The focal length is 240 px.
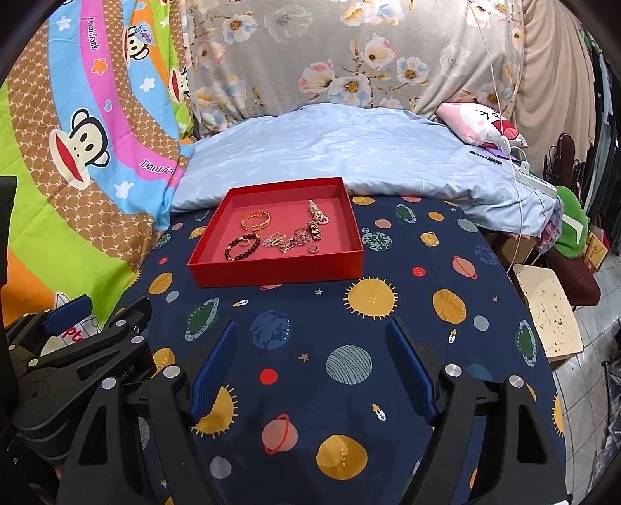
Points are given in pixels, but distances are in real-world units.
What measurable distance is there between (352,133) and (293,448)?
92.3cm

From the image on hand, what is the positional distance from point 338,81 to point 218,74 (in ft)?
1.95

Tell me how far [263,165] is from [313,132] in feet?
1.18

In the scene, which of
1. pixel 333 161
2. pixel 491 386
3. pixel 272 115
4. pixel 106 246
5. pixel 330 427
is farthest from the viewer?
pixel 272 115

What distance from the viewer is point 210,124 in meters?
1.05

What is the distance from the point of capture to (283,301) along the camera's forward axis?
1.017ft

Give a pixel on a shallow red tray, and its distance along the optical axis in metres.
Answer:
[280, 274], 0.318 metres

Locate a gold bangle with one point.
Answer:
[255, 220]

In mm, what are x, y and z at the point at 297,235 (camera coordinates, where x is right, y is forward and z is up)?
(-25, 415, 46)

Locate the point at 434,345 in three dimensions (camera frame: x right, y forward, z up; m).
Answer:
(0.143, 0.242, -0.098)

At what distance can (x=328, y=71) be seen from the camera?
34.80 inches

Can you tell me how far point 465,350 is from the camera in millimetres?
229

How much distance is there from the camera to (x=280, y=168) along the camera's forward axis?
1.862 feet

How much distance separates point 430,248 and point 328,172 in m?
0.29

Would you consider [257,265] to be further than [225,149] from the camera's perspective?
No

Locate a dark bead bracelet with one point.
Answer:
[243, 247]

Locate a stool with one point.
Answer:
(547, 311)

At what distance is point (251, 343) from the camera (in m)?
0.27

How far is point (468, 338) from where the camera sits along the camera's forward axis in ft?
0.79

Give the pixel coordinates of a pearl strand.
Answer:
(317, 212)

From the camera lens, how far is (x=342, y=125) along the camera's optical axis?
0.88m

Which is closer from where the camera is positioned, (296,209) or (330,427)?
(330,427)

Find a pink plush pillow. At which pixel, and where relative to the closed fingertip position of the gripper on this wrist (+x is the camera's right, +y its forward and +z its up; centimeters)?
(481, 124), offset (73.0, 58.4, 62.4)
